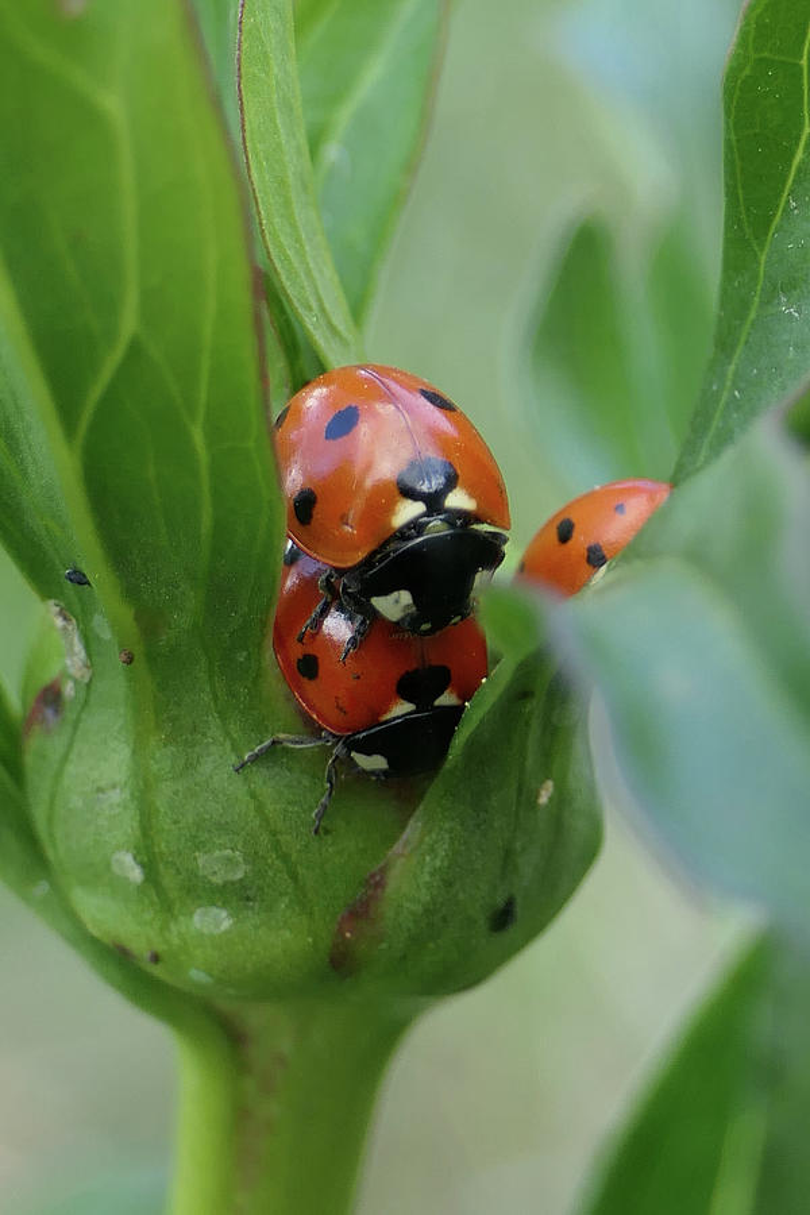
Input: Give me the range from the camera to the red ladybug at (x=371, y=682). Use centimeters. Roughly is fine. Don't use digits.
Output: six centimetres
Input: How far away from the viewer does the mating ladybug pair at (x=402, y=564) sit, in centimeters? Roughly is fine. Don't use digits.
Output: seven centimetres
